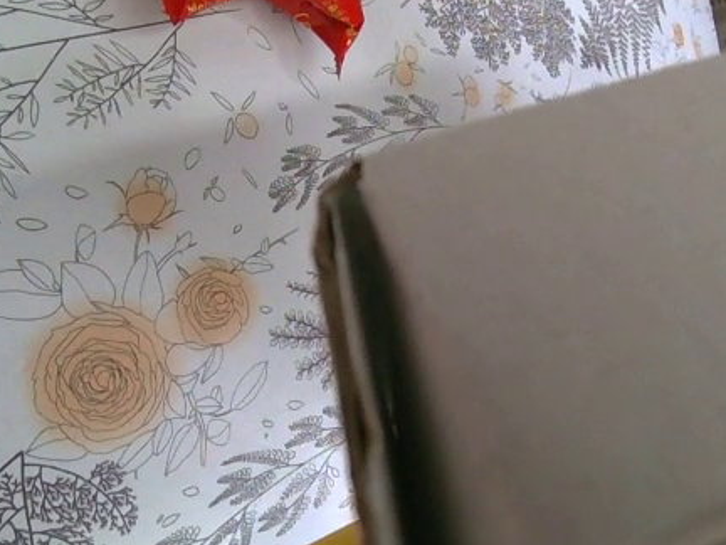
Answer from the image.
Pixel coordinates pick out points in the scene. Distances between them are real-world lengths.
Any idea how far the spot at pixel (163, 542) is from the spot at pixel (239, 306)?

Around 0.079 metres.

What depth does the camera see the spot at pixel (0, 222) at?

About 0.186 metres.

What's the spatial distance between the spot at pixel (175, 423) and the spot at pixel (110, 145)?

Straight line: 0.088 metres.

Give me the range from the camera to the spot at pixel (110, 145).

0.207 metres.

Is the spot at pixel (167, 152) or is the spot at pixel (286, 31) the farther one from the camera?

I'd go with the spot at pixel (286, 31).

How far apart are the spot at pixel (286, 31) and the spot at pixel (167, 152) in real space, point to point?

Straight line: 0.072 metres.

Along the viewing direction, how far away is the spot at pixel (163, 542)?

0.206 metres from the camera.

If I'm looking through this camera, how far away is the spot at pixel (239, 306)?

It's roughly 0.231 metres from the lens.

